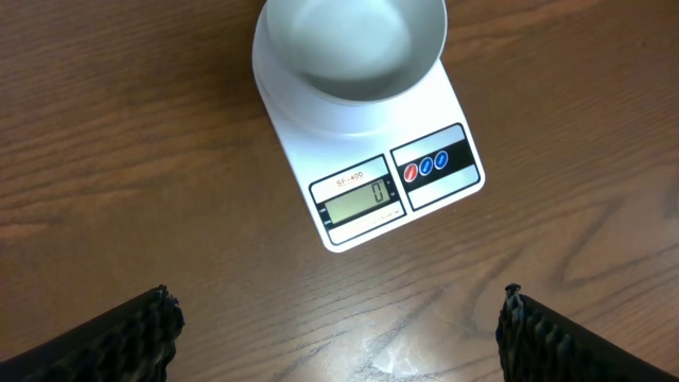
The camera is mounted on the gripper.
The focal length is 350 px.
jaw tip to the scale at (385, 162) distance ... 0.203 meters
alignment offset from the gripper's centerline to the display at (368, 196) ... 0.022 meters right, then 0.057 meters down
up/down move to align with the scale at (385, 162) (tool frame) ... 0.032 meters down
